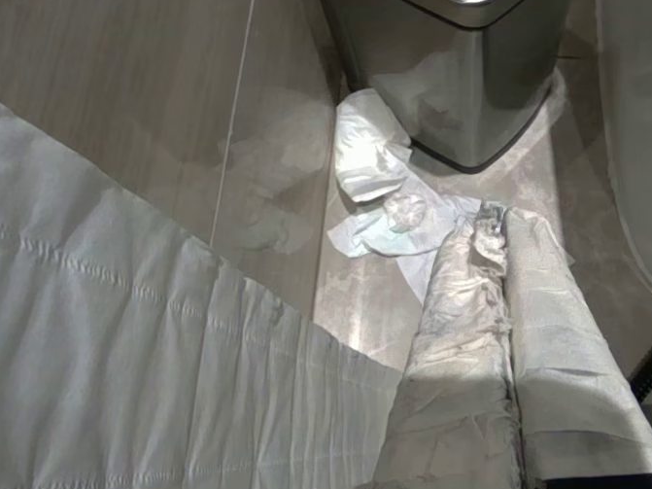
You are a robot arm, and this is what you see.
### I need the actual distance from point [301, 227] to point [28, 212], not the on-screen one. A rough figure will do. Don't use digits.
Five hundred twenty-eight millimetres.

### Out of point [208, 107] and point [205, 356], which one is the farther away?
Point [208, 107].

### From point [25, 434], how far is point [205, 356]? A rough figure will do. Don't use digits.
Eighty millimetres.

### How much distance separates the camera from point [28, 212]? A rough figure will do. Don't use digits.
One hundred forty-nine millimetres.

### Point [25, 434] — depth? A rough figure will do. Don't use digits.
One hundred fifty-one millimetres.

### i need the depth for point [301, 227]
A rough figure will do. Don't use digits.
Six hundred seventy-five millimetres.

